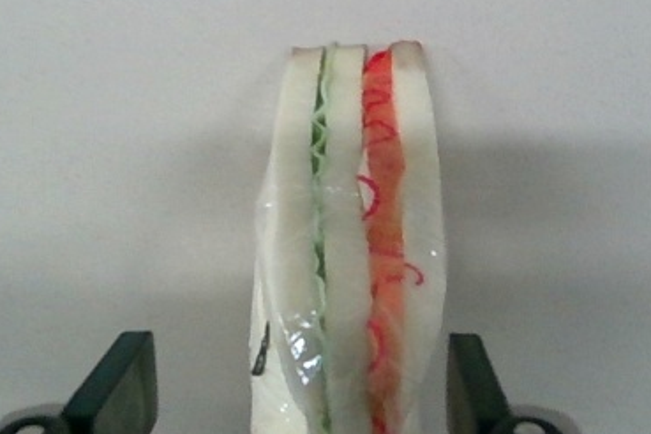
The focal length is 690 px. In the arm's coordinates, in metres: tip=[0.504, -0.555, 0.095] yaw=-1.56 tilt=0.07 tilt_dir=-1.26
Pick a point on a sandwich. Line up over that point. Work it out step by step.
Sandwich: pixel (346, 316)
Spot straight below the gripper: (305, 325)
Gap right in the picture ≈ 0.011 m
Gap up in the picture ≈ 0.001 m
Picture right, in the arm's axes = (cos(yaw), sin(yaw)) = (cos(-1.56), sin(-1.56)) = (0.011, -1.000)
Picture up, in the arm's axes = (-sin(yaw), cos(yaw)) = (1.000, 0.011)
Move = gap right × picture right + gap up × picture up = 0.011 × (0.011, -1.000) + 0.001 × (1.000, 0.011) = (0.001, -0.011) m
Goal = tip + move = (0.504, -0.555) + (0.001, -0.011) = (0.505, -0.566) m
Length of the move = √(0.001² + (-0.011)²) = 0.011 m
Lined up before moving (within 0.02 m)? 0.011 < 0.02, so yes
